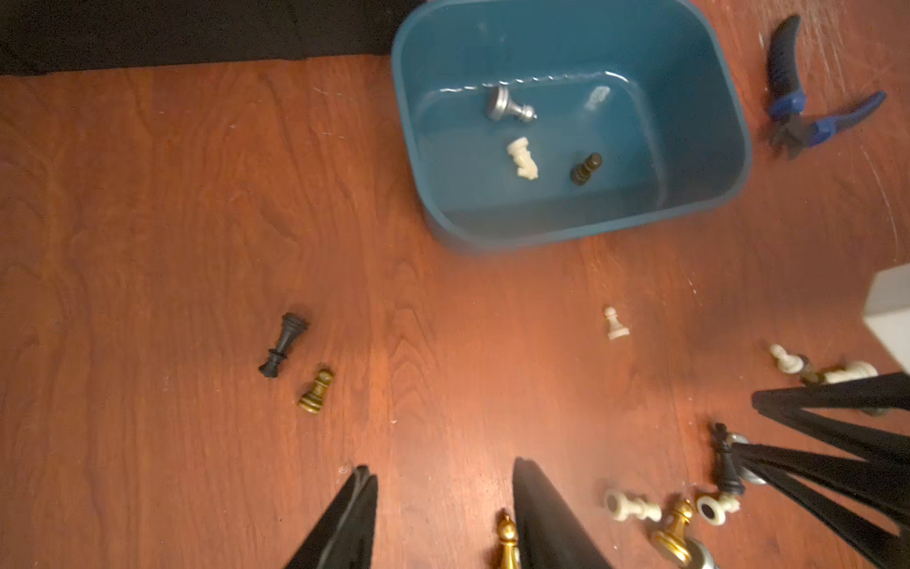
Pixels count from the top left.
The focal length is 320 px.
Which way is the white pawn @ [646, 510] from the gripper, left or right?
right
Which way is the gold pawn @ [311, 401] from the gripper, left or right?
left
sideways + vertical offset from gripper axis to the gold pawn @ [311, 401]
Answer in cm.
left 9.3; down 7.3
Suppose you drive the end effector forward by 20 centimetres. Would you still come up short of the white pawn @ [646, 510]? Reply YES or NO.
NO.
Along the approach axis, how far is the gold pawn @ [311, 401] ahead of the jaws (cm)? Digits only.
9.7
